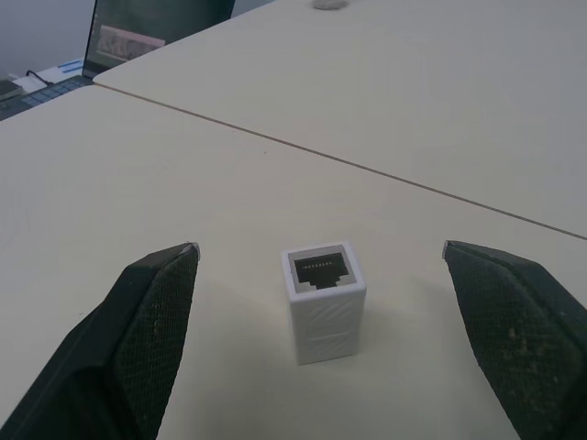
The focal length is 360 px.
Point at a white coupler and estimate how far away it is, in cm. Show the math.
Location: (323, 300)
Opposite edges: (290, 308), (365, 296)
Size in the image = sqrt((365 - 290)^2 + (308 - 296)^2) = 76 px
True size: about 2.0 cm
Distance = focal length * true size / size in the image = 360 * 2.0 / 76 = 9.5 cm
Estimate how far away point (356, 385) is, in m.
0.109
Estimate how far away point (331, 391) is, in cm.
10.7
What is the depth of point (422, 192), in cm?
17.5
